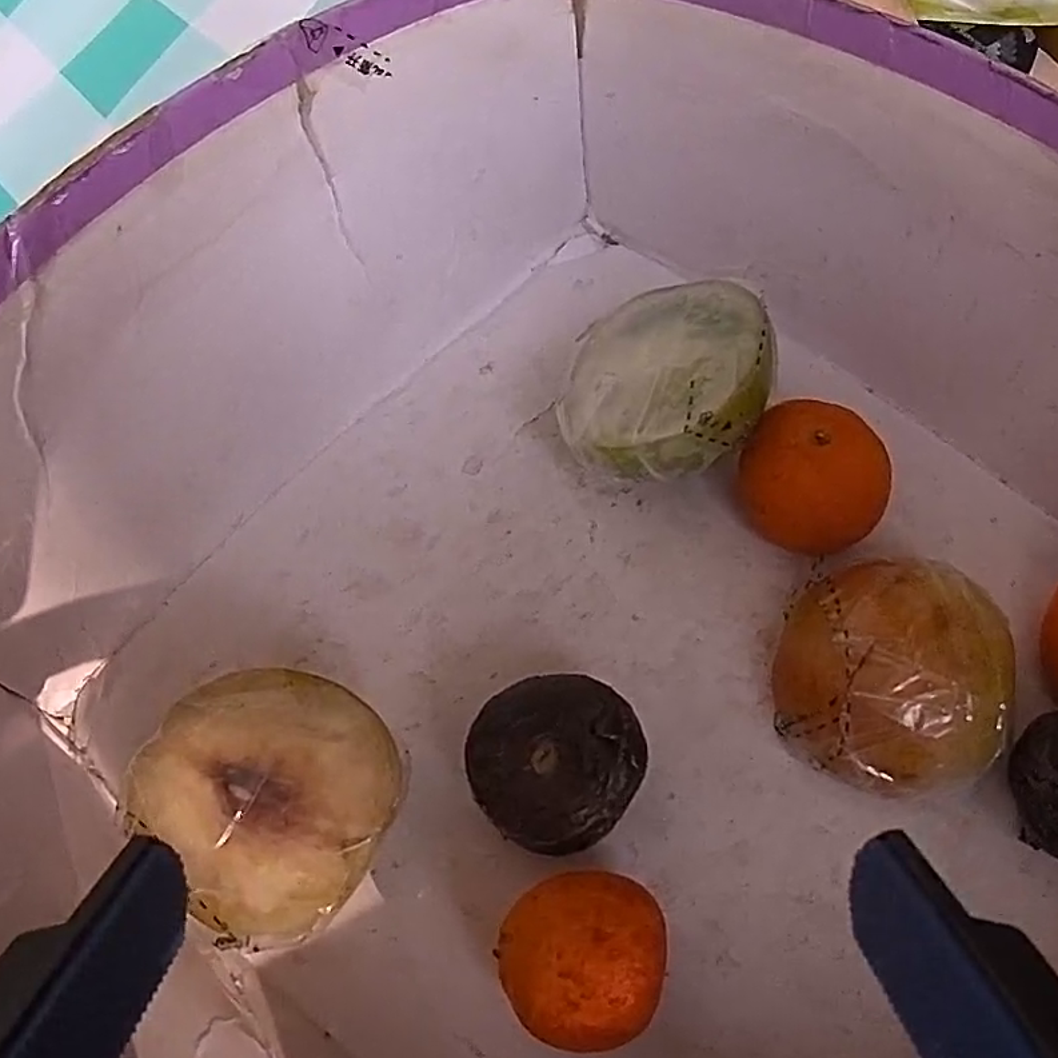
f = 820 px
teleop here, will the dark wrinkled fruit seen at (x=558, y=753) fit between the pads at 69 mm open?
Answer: yes
